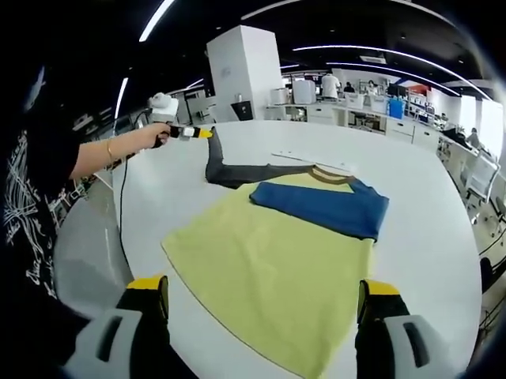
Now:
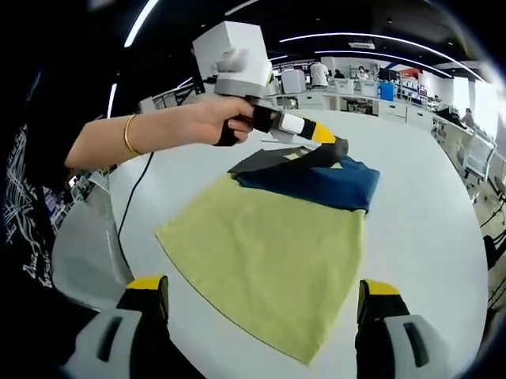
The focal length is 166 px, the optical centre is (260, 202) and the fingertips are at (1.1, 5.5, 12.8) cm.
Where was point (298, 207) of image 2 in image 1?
[309, 231]
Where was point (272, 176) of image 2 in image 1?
[284, 196]
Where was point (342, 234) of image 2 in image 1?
[351, 263]
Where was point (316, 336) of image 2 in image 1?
[322, 357]
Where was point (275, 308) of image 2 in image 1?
[283, 330]
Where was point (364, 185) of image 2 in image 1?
[374, 213]
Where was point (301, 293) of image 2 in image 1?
[310, 317]
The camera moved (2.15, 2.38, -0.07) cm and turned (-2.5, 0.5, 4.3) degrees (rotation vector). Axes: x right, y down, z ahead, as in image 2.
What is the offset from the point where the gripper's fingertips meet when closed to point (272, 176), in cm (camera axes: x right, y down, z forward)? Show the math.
Same point in image 1: (284, 196)
Lens distortion: small
Without the rotation = (284, 196) rotated by (2.5, -0.5, -4.3) degrees = (282, 187)
Shift in y = 187 - 176 = 11 px
Pixels from centre = 187 - 202 = -15 px
Depth = (focal length · move down - pixels from centre · move ahead) / shift = (166 · 2.38 - (-15) · (-0.07)) / 11 = (395.08 - 1.05) / 11 = 394.03 / 11 = 35.8 cm
Right of the camera = (x - centre x) · depth / focal length = (272 - 260) · 35.8 / 166 = 2.6 cm
Down from the camera = (y - centre y) · depth / focal length = (176 - 202) · 35.8 / 166 = -5.6 cm
From the fingertips = (right, down, depth) - fingertips = (2.6, -5.6, 35.8) - (1.1, 5.5, 12.8) = (1.5, -11.1, 23.0) cm
If I closed now, would that point be between the fingertips? no
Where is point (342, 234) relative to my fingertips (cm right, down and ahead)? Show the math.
Same point in image 1: (351, 263)
Lens distortion: too large to triangulate
Depth ≈ 22.0 cm
Right of the camera ≈ 12.0 cm
Down from the camera ≈ 4.8 cm
From the fingertips = (right, down, depth) - fingertips = (12.0, 4.8, 22.0) - (1.1, 5.5, 12.8) = (10.9, -0.7, 9.2) cm
If I closed now, would that point be between the fingertips? no
